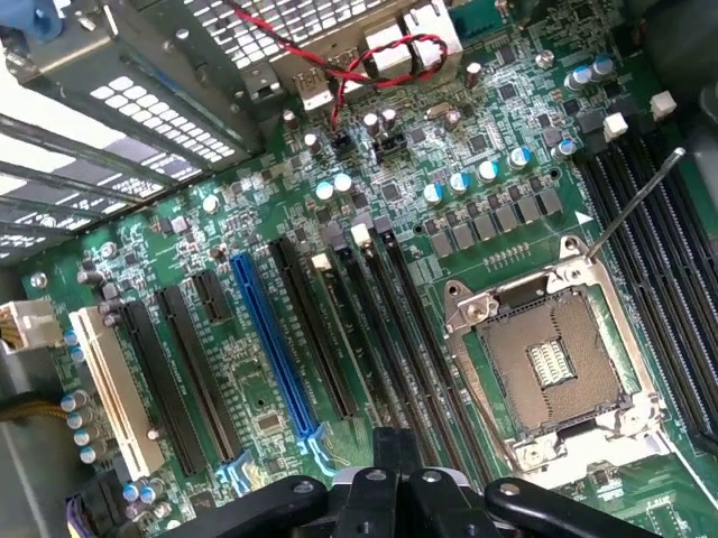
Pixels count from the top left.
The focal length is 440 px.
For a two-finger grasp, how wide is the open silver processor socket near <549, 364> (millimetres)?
78

